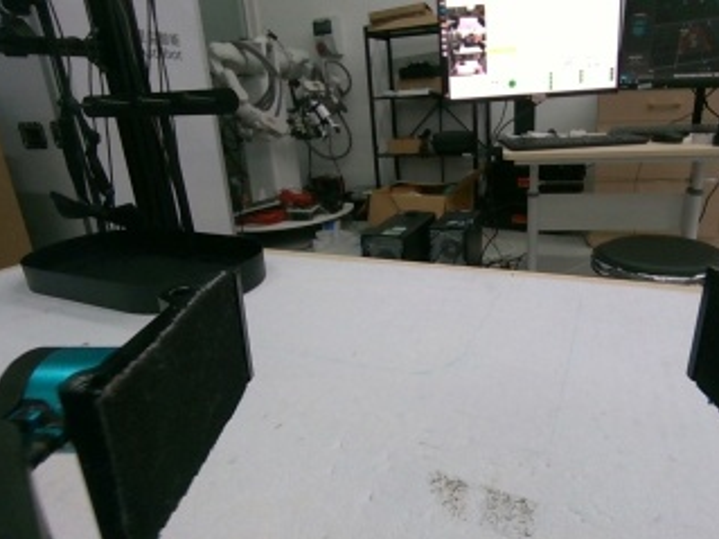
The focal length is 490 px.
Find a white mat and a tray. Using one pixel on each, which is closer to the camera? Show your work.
White mat: pixel (481, 382), depth ≈ 31.6 cm
Tray: pixel (143, 271), depth ≈ 56.4 cm
Compare the depths: 31.6 < 56.4
Closer: white mat
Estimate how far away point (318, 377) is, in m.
0.329
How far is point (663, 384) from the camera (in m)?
0.302
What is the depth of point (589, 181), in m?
2.514
